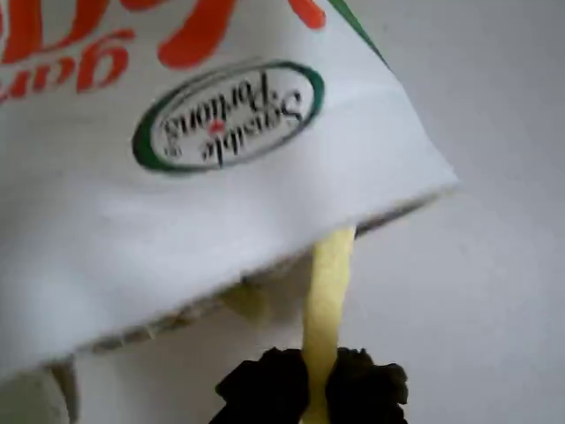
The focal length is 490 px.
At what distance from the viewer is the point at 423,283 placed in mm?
149

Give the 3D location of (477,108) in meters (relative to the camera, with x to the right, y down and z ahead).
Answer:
(0.049, -0.031, 0.139)

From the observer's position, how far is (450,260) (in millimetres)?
146

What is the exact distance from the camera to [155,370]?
181 millimetres

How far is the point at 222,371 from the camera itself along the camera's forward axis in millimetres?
172

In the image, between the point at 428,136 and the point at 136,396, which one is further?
the point at 136,396

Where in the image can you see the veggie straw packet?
(177, 177)

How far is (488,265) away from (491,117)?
46 mm

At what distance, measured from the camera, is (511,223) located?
0.140 meters

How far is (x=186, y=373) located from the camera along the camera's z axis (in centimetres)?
17.7

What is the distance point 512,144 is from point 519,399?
0.286 ft

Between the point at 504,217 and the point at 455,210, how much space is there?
1.6 cm

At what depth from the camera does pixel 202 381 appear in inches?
6.89

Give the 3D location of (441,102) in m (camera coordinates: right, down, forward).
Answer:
(0.038, -0.033, 0.142)

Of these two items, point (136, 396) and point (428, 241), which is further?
point (136, 396)

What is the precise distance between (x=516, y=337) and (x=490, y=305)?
16 millimetres

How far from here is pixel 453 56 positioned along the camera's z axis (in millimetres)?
140
